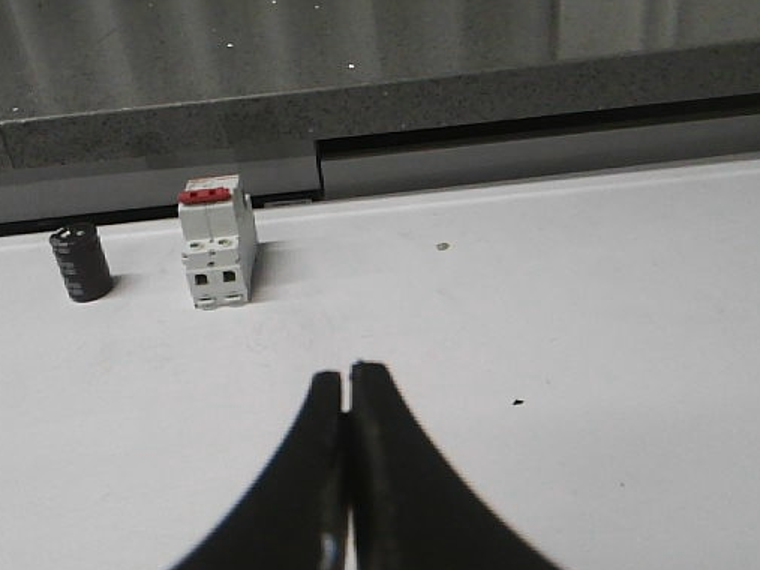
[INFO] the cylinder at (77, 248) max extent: 5.1 cm
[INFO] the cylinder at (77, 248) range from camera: 48.3 cm
